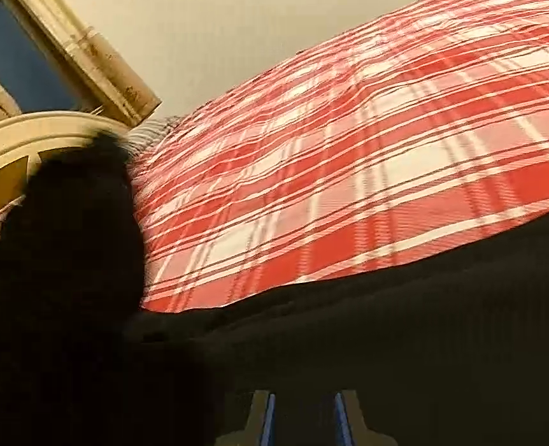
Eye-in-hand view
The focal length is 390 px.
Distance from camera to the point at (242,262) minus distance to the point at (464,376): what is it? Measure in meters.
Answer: 0.185
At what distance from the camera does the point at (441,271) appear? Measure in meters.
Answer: 0.162
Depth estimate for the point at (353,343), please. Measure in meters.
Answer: 0.157
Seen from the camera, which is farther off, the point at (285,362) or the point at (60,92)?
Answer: point at (60,92)
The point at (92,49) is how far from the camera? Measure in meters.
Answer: 1.795
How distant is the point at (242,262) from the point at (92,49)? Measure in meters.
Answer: 2.028
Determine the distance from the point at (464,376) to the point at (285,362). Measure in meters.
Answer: 0.081
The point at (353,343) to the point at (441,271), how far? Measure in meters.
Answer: 0.051
